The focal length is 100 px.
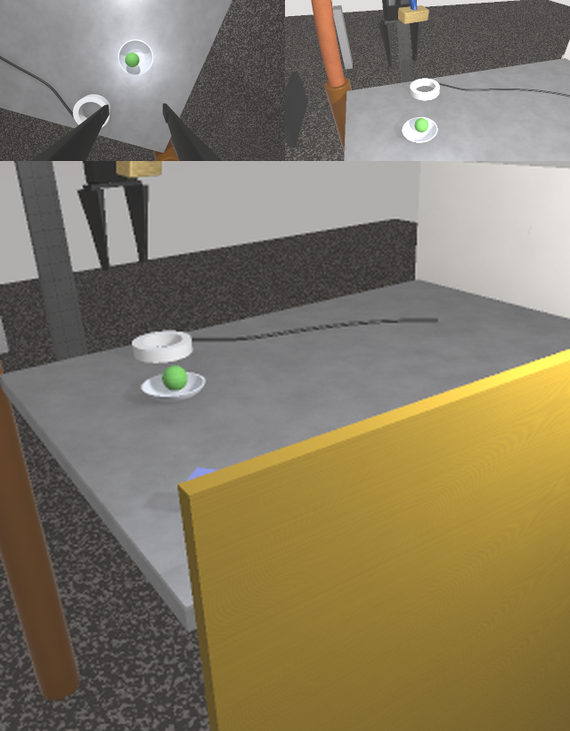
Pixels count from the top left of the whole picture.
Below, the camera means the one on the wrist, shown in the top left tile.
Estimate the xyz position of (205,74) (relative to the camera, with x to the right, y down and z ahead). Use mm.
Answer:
(683, -60, 1130)

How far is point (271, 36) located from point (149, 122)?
1.625 meters

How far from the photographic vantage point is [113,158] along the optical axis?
1.258 metres

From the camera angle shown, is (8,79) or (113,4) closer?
(113,4)

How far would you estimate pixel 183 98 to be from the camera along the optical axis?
1.135ft

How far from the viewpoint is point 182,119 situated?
121.0 cm

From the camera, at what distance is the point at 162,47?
0.314 metres

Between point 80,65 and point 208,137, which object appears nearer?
point 80,65

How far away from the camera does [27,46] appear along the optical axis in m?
0.296

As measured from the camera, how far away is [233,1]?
1015 millimetres

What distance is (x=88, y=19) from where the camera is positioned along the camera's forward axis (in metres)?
0.291

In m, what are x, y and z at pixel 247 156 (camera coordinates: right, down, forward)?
(1.345, 0.983, 1.347)

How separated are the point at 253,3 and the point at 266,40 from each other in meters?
0.404

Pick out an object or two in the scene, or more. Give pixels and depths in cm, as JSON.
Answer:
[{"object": "bowl", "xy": [142, 53], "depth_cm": 31.1}, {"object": "ball", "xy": [132, 59], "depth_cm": 27.2}]

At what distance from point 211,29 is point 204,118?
3.940ft

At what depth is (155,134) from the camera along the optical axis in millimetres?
364

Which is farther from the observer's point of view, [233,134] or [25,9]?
[233,134]

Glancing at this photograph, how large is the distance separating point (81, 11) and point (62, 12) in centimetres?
5.0
